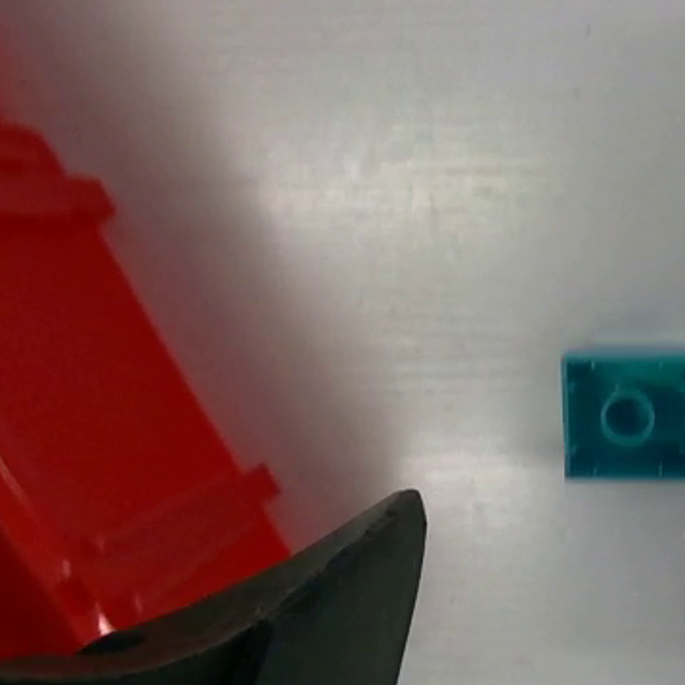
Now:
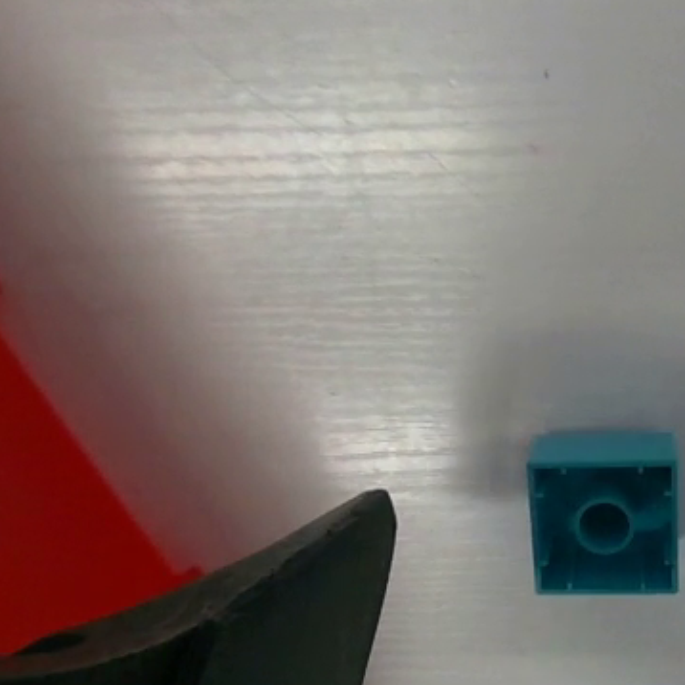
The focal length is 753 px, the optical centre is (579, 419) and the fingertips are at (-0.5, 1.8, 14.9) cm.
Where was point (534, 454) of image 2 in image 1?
[568, 353]
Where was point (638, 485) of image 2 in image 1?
[657, 381]
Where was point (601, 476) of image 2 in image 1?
[626, 374]
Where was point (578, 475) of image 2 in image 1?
[605, 371]
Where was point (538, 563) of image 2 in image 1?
[568, 449]
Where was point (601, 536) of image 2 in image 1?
[624, 429]
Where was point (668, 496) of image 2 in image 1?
[683, 393]
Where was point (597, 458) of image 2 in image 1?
[622, 357]
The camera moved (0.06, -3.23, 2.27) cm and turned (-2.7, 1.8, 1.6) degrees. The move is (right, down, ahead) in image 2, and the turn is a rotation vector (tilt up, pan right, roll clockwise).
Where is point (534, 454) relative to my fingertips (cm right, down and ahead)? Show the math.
Same point in image 1: (568, 353)
Lens distortion: small
Without the rotation = (568, 353) rotated by (2.7, -1.8, -1.6) degrees = (542, 318)
Disparity in y = 318 - 454 = -136 px
Pixels from centre = 318 - 419 = -101 px
Depth = (focal length * move down - pixels from centre * move ahead) / disparity = (753 * (-3.23) - (-101) * 2.27) / (-136) = (-2432.19 - (-229.27)) / (-136) = -2202.92 / (-136) = 16.2 cm
Right of the camera = (x - centre x) * depth / focal length = (534 - 579) * 16.2 / 753 = -1.0 cm
Down from the camera = (y - centre y) * depth / focal length = (454 - 419) * 16.2 / 753 = 0.8 cm
Offset = (right, down, depth) - fingertips = (-1.0, 0.8, 16.2) - (-0.5, 1.8, 14.9) = (-0.5, -1.0, 1.3) cm
Between the fingers? no
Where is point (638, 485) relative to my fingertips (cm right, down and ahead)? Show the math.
Same point in image 1: (657, 381)
Lens distortion: small
Without the rotation = (657, 381) rotated by (2.7, -1.8, -1.6) degrees = (632, 344)
Disparity in y = 344 - 485 = -141 px
Pixels from centre = 344 - 419 = -75 px
Depth = (focal length * move down - pixels from centre * move ahead) / disparity = (753 * (-3.23) - (-75) * 2.27) / (-141) = (-2432.19 - (-170.25)) / (-141) = -2261.94 / (-141) = 16.0 cm
Right of the camera = (x - centre x) * depth / focal length = (638 - 579) * 16.0 / 753 = 1.3 cm
Down from the camera = (y - centre y) * depth / focal length = (485 - 419) * 16.0 / 753 = 1.4 cm
Offset = (right, down, depth) - fingertips = (1.3, 1.4, 16.0) - (-0.5, 1.8, 14.9) = (1.8, -0.4, 1.1) cm
Between the fingers? maybe
